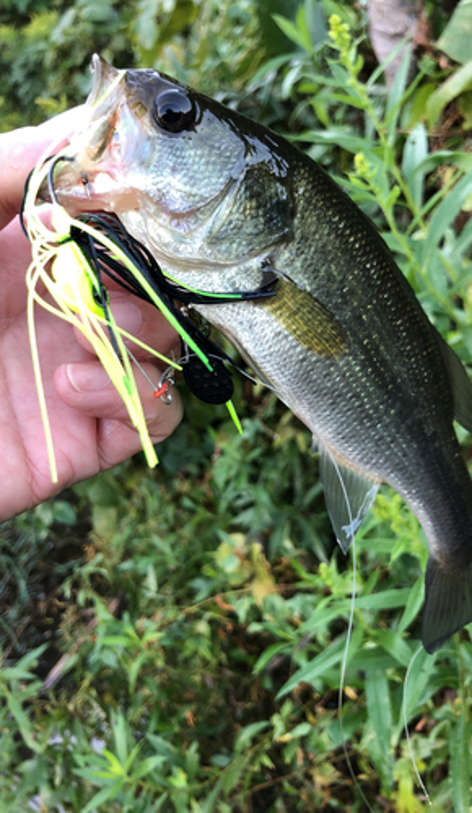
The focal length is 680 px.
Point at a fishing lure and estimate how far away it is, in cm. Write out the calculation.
Location: (91, 314)
Edges: (26, 181), (238, 428)
Size in the image = √((238 - 26)² + (428 - 181)²) = 326 px
Physical size ≈ 10.3 cm
Distance = focal length × physical size / size in the image = 680 × 10.3 / 326 = 21.5 cm
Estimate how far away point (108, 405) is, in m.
0.277
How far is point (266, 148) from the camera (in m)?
0.230
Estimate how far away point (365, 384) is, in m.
0.250
